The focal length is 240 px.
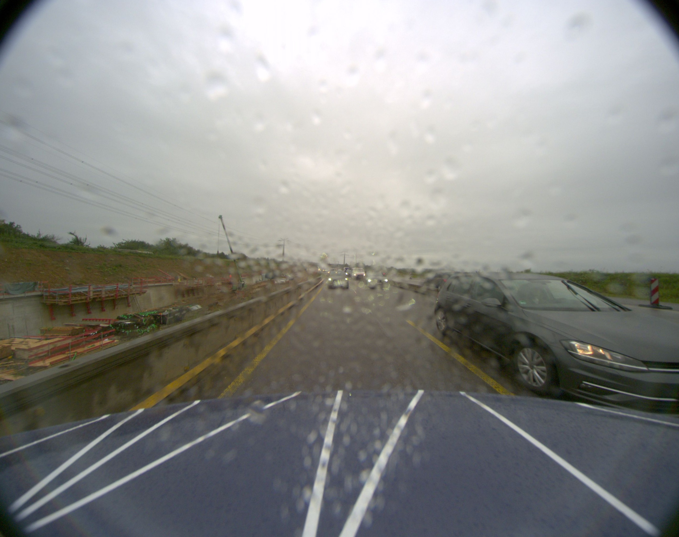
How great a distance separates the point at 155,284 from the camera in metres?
41.7

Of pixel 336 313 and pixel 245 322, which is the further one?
pixel 336 313

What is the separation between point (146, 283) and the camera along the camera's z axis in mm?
39591

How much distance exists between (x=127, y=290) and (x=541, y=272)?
5706 cm

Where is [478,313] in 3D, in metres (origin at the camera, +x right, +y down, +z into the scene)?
(2.30, 0.70, 3.98)

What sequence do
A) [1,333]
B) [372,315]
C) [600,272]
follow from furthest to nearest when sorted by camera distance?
1. [1,333]
2. [600,272]
3. [372,315]

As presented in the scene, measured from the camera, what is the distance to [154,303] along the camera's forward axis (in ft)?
135

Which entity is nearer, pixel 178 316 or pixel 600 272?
pixel 600 272

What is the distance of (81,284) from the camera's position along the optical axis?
32654 millimetres

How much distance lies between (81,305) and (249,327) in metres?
39.4

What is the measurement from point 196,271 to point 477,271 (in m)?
64.8

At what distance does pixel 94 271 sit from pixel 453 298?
52.0 metres

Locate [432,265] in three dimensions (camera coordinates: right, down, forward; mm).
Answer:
(12197, -771, 31587)

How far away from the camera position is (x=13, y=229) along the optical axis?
161ft

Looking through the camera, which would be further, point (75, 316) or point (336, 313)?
point (75, 316)

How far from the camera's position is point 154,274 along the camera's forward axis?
47.7 metres

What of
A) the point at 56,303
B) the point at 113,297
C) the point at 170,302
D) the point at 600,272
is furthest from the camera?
the point at 170,302

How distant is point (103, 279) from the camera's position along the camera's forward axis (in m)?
36.4

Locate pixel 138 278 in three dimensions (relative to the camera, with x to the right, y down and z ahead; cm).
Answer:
(-3233, 118, 3805)

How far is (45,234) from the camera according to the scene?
4985 centimetres

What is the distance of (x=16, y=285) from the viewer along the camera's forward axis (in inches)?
943

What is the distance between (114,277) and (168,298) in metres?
8.43

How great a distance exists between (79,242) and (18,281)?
2625cm
